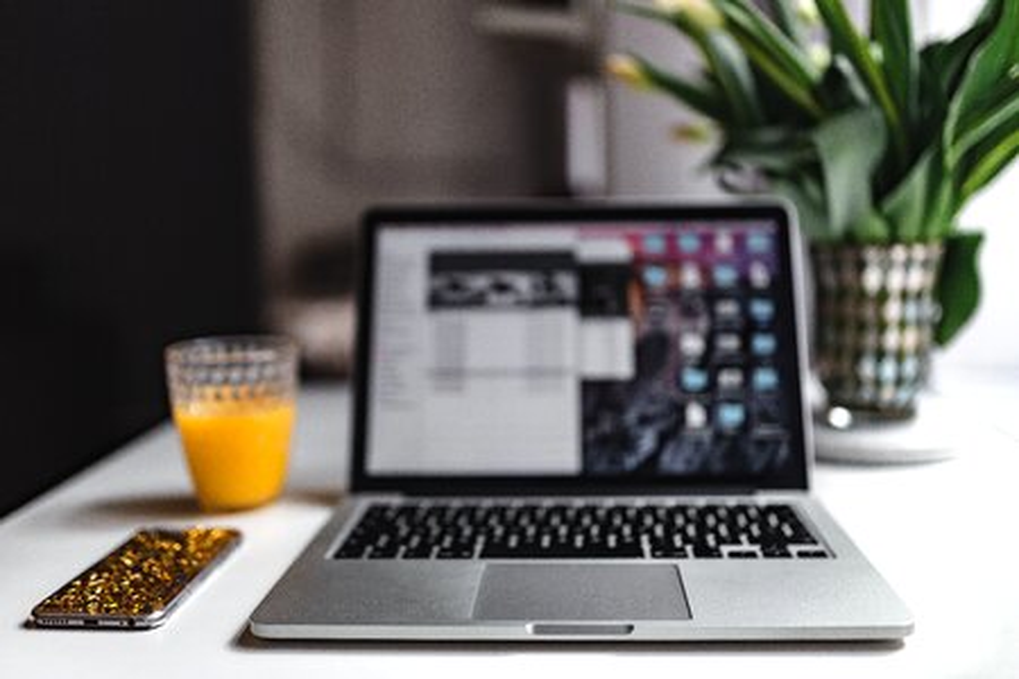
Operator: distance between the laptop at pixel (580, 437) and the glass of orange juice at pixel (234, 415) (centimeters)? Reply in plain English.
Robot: Roughly 22 centimetres in a straight line.
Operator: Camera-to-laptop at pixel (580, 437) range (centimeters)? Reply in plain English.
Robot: 111 centimetres or so.
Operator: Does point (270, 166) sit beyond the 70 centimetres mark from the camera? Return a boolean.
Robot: True
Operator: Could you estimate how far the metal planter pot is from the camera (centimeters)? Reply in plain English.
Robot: 118 centimetres from the camera.
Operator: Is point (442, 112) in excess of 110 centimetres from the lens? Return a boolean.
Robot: True
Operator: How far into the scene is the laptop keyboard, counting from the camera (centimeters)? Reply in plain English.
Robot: The laptop keyboard sits about 101 centimetres away.
